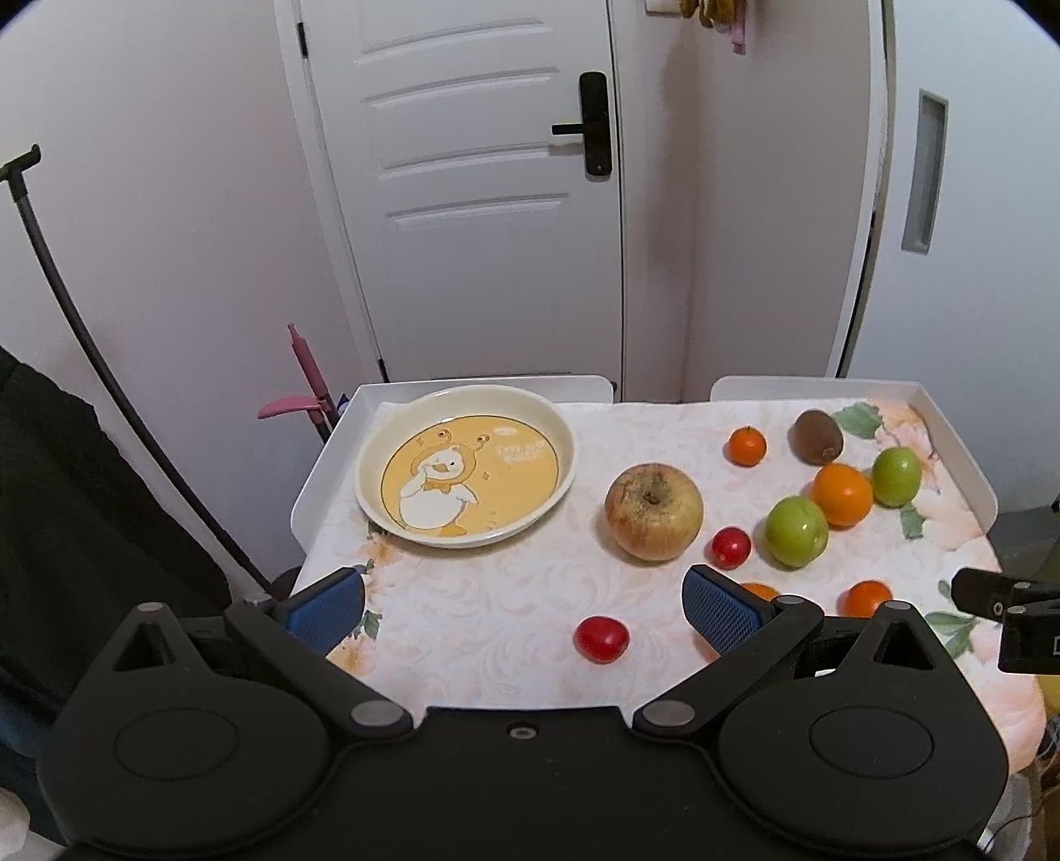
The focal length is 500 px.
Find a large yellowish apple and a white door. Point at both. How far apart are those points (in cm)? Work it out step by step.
Large yellowish apple: at (652, 510), depth: about 33.2 cm
White door: at (477, 199), depth: about 114.1 cm
Gap in the image plane: about 73.5 cm
Depth gap = 114.1 - 33.2 = 80.9 cm
Straight-line distance = sqrt(gap in the image plane^2 + depth gap^2) = sqrt(73.5^2 + 80.9^2) = 109.3 cm
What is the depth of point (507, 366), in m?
1.499
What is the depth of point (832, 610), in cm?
30.5
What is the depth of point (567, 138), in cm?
101.4
